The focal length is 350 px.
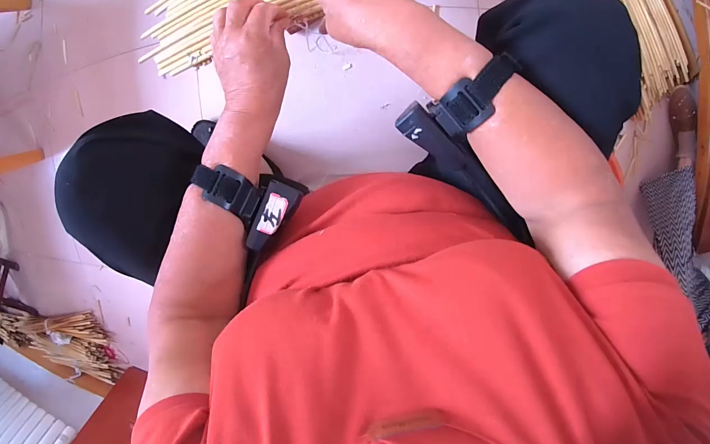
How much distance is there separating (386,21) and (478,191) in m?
0.181

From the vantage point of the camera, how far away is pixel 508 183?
27.3cm

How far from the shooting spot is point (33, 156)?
0.735 metres

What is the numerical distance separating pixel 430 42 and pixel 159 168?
31.4 centimetres

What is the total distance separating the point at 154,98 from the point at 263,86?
54.9 centimetres

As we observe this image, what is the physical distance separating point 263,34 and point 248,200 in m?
0.159

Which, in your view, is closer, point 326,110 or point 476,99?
point 476,99

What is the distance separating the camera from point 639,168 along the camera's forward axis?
0.661 meters

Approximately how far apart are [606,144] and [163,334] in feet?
1.465

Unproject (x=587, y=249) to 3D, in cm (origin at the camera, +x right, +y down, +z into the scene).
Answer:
(16.1, 2.3, 20.0)

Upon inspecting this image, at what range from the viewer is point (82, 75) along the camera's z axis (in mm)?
630

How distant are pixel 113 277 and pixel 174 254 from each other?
83.7 centimetres

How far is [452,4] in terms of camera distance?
55.7 centimetres

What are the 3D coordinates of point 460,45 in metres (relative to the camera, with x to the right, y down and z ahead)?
(0.083, -0.133, 0.231)

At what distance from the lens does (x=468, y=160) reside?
29.1 centimetres

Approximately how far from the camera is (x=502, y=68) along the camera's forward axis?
236mm

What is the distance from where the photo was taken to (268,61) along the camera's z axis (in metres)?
0.293

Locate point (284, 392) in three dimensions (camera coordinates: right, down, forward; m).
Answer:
(-0.039, 0.098, 0.178)

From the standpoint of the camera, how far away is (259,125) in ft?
1.020
